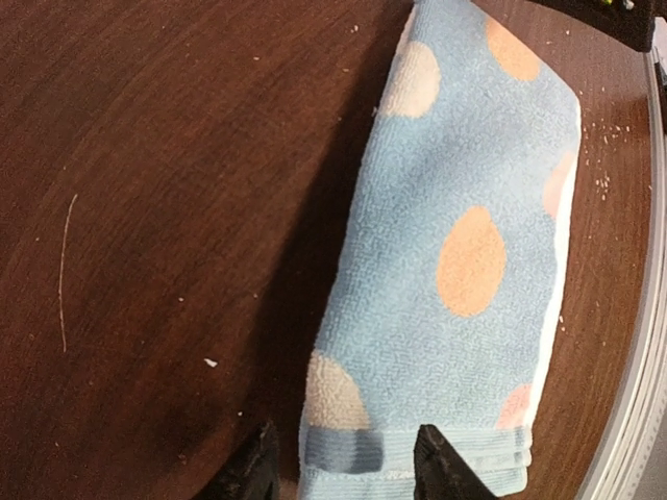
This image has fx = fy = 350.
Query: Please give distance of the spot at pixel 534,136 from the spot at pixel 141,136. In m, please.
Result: about 0.180 metres
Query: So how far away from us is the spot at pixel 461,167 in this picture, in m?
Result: about 0.133 metres
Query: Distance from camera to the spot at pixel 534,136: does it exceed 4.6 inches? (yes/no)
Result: yes
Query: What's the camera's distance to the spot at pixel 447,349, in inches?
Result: about 5.1 inches
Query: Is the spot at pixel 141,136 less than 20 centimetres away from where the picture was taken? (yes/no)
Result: yes
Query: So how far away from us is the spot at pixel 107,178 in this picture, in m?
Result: about 0.103 metres
